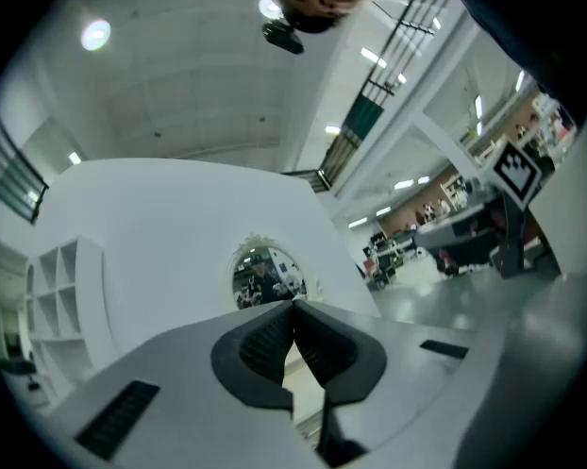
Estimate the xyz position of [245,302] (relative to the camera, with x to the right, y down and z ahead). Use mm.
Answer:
(-299, 430, 828)

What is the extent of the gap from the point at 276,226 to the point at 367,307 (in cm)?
98.5

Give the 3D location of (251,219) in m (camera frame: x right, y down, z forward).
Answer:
(-0.327, -0.117, 1.079)

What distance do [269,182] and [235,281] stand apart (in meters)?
0.935

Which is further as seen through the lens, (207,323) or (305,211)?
(305,211)

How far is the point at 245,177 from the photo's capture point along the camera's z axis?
125.5cm

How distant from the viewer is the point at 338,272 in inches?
42.75

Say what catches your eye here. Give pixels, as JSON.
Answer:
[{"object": "mirror", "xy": [260, 274]}]

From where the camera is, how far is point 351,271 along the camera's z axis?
1.127 m

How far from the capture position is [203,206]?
3.333 ft

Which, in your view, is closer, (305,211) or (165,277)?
(165,277)

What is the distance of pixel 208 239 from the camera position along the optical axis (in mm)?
927

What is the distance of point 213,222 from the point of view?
98.7cm

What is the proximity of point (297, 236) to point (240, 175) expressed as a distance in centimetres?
79.6

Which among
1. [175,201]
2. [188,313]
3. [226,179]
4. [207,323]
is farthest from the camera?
[226,179]

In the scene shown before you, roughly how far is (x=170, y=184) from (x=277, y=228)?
107.2 centimetres

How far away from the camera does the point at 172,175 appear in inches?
41.01

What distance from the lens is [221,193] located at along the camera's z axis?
3.628 ft
